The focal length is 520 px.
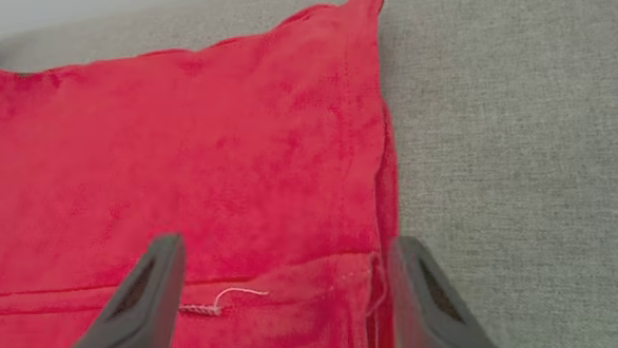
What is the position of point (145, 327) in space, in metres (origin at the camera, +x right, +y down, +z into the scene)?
(-0.026, 0.024, 0.081)

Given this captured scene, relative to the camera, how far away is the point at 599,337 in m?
0.153

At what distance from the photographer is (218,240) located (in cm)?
20.0

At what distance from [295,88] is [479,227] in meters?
0.095

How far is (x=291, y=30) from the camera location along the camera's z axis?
24.0cm

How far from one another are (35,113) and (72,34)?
84mm

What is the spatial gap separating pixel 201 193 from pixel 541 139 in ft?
0.435

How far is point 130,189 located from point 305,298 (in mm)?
102

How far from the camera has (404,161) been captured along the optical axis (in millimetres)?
201

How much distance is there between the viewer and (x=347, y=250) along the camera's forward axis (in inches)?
7.06

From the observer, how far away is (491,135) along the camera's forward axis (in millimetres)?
197

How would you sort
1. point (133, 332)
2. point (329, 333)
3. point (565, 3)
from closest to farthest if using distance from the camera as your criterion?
point (133, 332), point (329, 333), point (565, 3)

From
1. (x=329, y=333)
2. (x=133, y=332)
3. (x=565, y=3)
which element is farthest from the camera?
(x=565, y=3)

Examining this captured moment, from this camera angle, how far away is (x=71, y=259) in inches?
8.56

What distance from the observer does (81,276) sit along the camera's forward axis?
0.211m

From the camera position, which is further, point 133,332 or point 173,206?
point 173,206

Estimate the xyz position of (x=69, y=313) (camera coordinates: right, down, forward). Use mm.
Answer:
(-95, 55, 200)

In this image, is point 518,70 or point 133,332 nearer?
point 133,332

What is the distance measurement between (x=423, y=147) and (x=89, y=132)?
6.60 inches

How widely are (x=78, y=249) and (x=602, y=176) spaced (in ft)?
0.671

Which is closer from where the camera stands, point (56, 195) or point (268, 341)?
point (268, 341)

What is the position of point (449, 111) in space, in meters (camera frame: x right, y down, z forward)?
(0.056, -0.025, 0.208)

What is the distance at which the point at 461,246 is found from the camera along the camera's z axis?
0.582 feet
